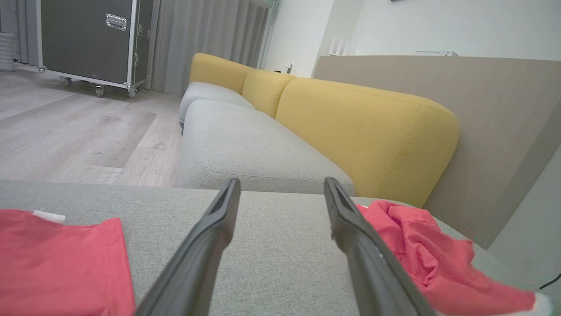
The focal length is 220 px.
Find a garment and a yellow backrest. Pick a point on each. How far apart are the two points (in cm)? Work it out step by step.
Garment: at (65, 273), depth ≈ 15.9 cm
Yellow backrest: at (384, 132), depth ≈ 74.2 cm
Offset in the image plane ≈ 56.8 cm
Depth offset = 74.2 - 15.9 = 58.3 cm
Total distance = √(offset in the image plane² + depth offset²) = √(56.8² + 58.3²) = 81.4 cm
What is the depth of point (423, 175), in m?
0.765
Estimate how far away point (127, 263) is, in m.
0.194
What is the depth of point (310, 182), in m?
0.670
